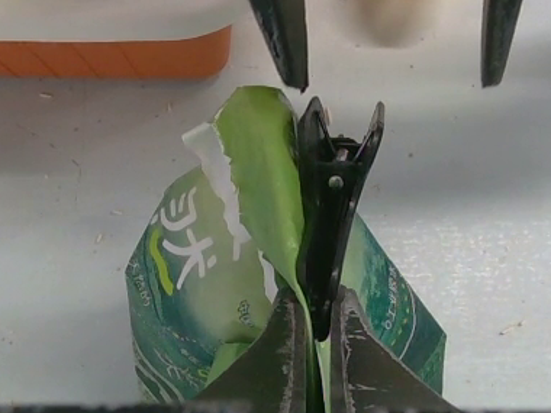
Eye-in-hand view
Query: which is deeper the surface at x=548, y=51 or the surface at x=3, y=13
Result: I'd go with the surface at x=548, y=51.
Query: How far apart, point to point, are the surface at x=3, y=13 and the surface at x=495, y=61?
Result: Approximately 23.7cm.
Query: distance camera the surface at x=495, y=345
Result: About 32.0cm from the camera.
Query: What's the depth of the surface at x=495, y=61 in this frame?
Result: Somewhere near 16.1cm.
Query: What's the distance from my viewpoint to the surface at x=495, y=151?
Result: Depth: 36.1cm.
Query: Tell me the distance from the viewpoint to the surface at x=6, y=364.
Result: Somewhere near 33.4cm.
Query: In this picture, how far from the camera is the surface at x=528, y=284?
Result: It's about 33.1cm away.
